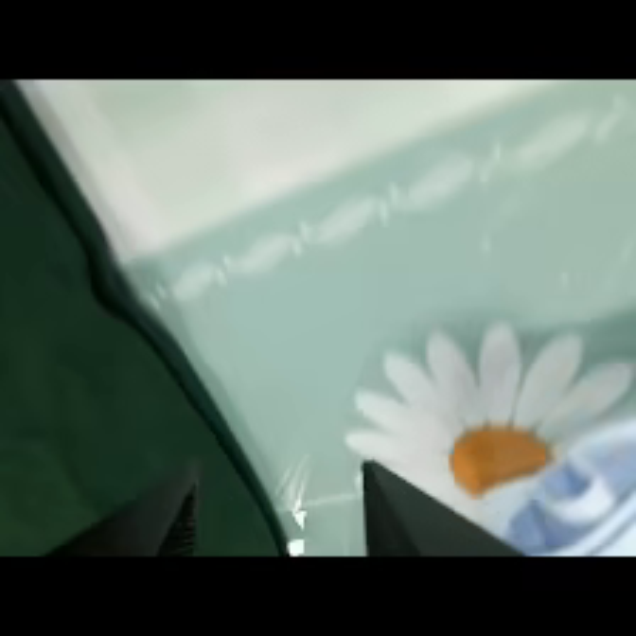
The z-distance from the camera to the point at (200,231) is 26.6 cm.
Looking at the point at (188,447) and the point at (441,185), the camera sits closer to the point at (441,185).
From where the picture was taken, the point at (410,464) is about 28.0 cm away.
